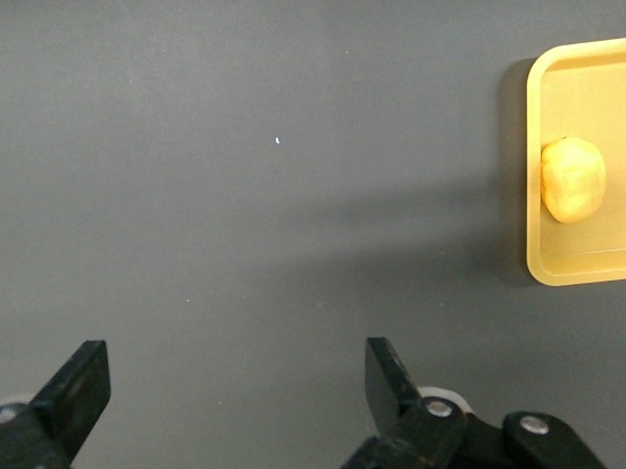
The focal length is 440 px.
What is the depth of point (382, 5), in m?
0.471
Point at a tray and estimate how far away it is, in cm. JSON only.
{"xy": [576, 82], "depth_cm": 48.5}
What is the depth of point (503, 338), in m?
0.543
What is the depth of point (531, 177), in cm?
47.8
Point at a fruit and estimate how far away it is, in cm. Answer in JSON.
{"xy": [572, 162], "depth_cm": 45.3}
